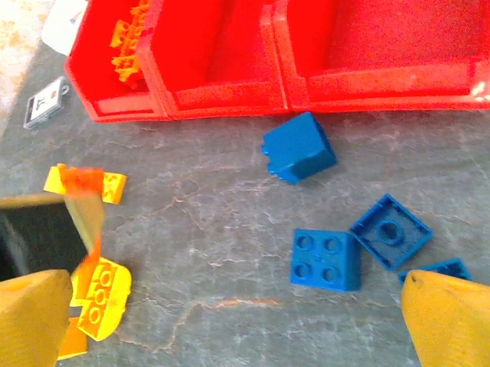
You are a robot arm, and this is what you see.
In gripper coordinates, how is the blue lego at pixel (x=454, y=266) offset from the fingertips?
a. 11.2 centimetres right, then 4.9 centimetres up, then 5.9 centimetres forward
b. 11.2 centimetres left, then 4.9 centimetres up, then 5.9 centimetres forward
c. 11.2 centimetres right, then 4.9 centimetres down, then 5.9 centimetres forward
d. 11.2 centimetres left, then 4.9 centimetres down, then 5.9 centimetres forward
c
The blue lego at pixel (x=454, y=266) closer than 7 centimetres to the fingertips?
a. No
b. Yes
a
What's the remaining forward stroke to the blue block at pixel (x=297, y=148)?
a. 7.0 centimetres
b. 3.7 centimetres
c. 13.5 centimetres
c
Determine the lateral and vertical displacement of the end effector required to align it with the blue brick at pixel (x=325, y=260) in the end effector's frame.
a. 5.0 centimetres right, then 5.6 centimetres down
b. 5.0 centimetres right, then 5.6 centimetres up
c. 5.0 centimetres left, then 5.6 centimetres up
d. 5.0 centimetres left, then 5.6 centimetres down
a
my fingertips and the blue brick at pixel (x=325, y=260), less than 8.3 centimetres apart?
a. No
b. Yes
a
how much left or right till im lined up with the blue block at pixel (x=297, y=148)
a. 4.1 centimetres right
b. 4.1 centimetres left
a
